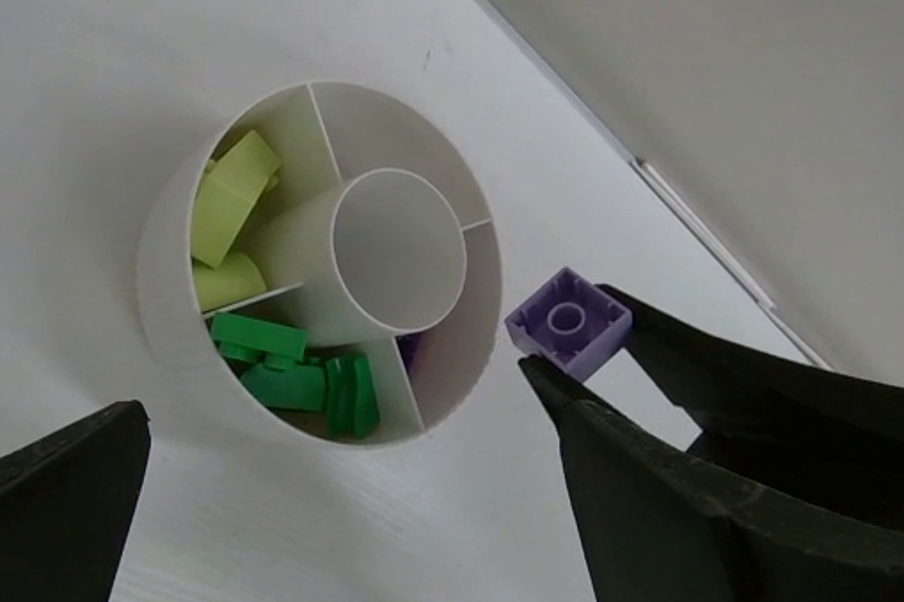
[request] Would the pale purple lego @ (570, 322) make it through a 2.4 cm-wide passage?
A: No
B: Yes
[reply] A: No
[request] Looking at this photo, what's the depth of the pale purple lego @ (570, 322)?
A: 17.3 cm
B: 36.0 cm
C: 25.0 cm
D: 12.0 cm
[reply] C: 25.0 cm
